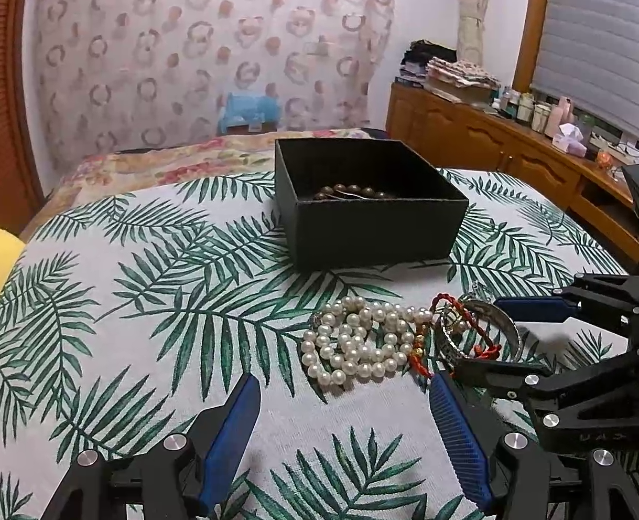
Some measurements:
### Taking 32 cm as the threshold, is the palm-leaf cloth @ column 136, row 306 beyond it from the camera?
Nope.

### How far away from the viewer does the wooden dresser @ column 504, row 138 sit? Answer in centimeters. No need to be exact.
127 cm.

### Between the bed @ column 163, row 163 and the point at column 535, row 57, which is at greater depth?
The point at column 535, row 57.

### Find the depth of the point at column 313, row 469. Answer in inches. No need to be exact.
5 in.

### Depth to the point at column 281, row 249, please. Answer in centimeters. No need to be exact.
25 cm.

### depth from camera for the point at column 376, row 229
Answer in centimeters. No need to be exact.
22 cm.

